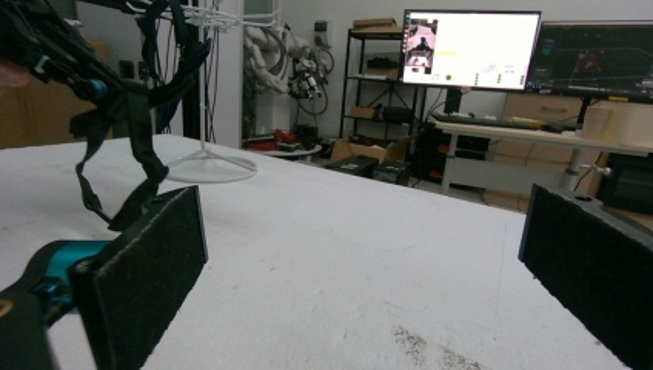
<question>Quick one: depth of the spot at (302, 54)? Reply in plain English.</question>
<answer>The spot at (302, 54) sits about 314 centimeters away.</answer>
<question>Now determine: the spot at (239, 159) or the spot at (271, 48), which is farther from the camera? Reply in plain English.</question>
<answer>I'd go with the spot at (271, 48).</answer>
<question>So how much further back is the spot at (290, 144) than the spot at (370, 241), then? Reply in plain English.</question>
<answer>Roughly 289 centimeters.</answer>
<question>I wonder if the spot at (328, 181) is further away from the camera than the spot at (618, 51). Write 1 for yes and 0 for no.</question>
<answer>0</answer>
